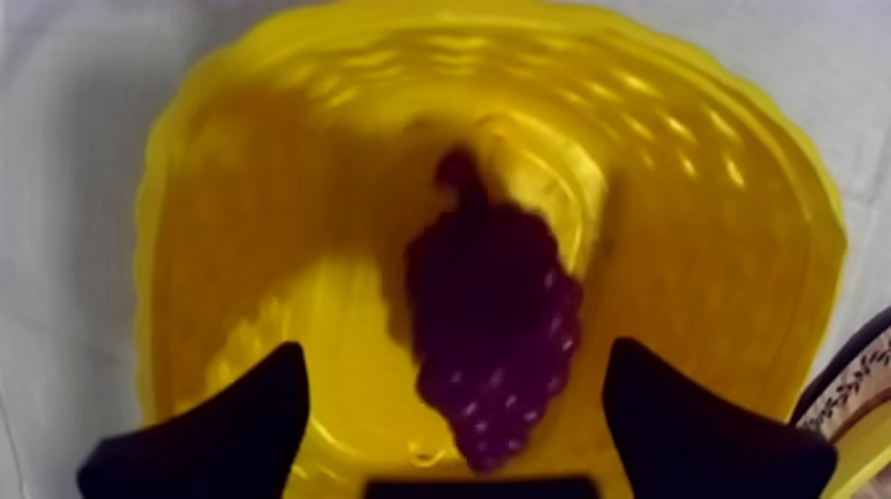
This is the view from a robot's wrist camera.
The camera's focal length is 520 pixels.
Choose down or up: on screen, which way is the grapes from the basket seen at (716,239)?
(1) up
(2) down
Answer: (2)
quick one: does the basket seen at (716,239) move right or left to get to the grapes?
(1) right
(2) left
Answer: (2)
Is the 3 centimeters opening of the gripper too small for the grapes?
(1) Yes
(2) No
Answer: (1)
